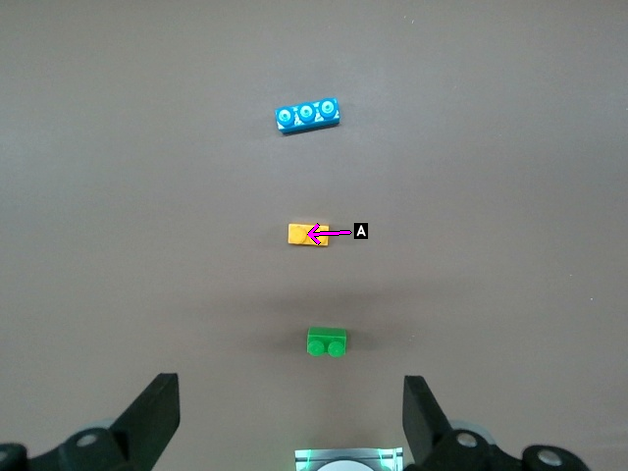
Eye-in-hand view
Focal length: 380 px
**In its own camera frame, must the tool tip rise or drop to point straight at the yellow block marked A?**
up

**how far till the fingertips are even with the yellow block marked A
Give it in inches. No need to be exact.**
17

